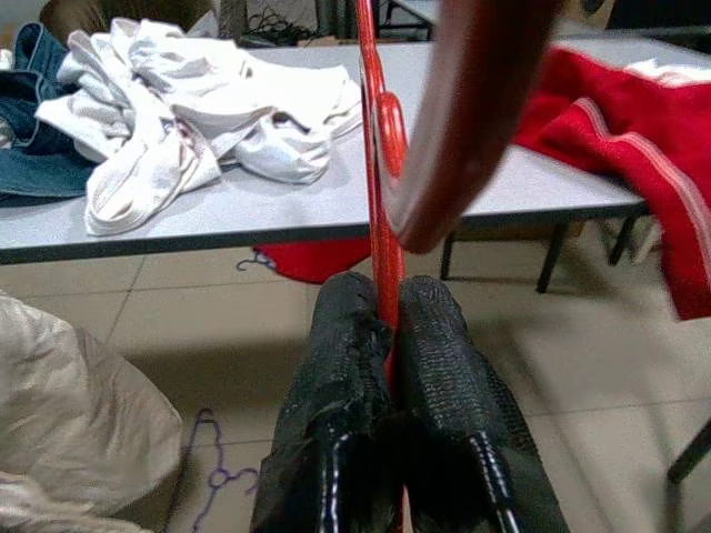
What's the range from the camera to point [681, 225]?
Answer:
38.2 cm
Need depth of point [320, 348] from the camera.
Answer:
6.7 cm
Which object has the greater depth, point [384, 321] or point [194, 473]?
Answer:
point [194, 473]
